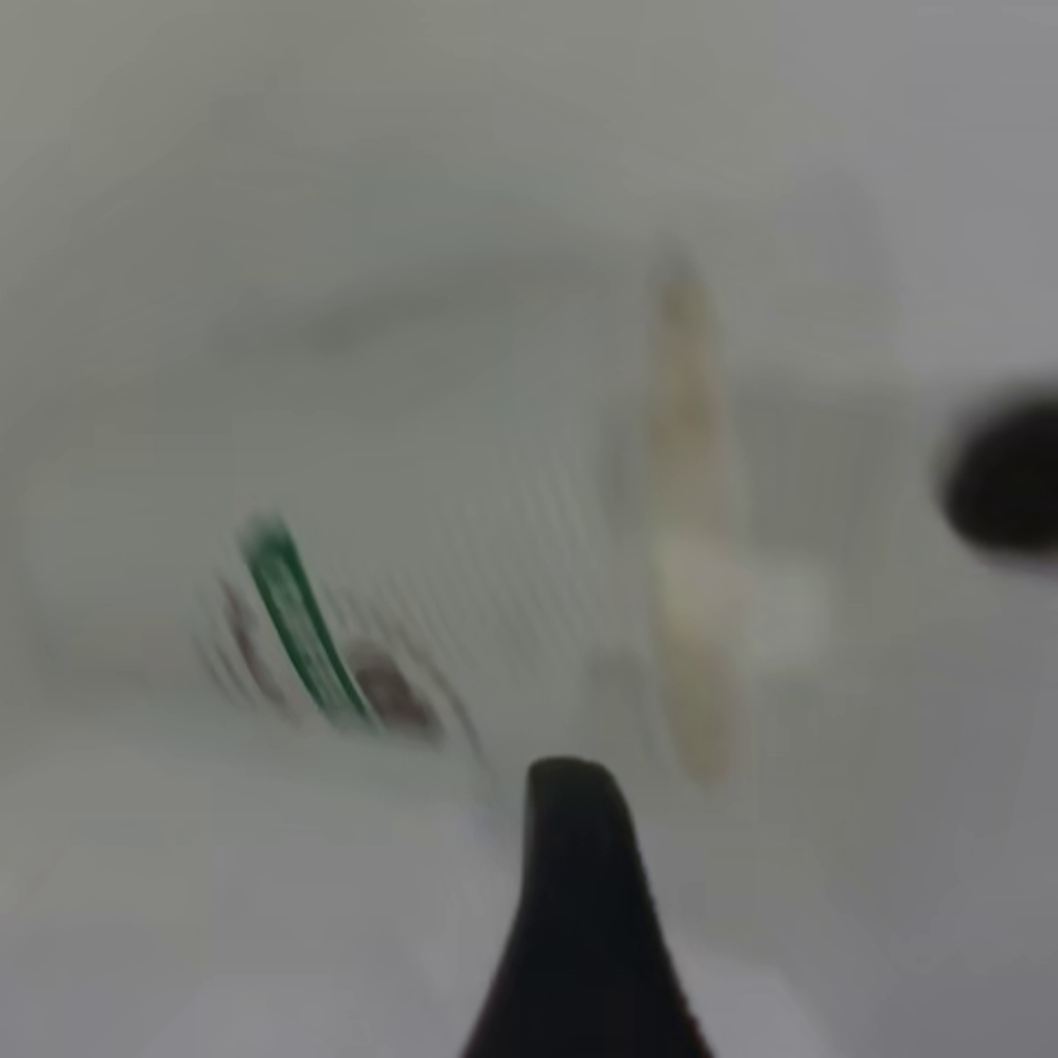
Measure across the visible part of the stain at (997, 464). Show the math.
Real size ≈ 3.0 cm
Edge pixels: (997, 400), (997, 556)
Size in pixels = 556 − 400 = 156 px
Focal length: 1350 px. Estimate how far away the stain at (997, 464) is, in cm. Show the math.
Depth = focal length × real size ÷ size in pixels = 1350 × 3.0 ÷ 156 = 26.0 cm
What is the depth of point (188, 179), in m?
0.312
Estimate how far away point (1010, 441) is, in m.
0.264
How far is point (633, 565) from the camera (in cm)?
28.6
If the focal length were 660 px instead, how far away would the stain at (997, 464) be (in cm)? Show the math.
Depth = focal length × real size ÷ size in pixels = 660 × 3.0 ÷ 156 = 12.7 cm
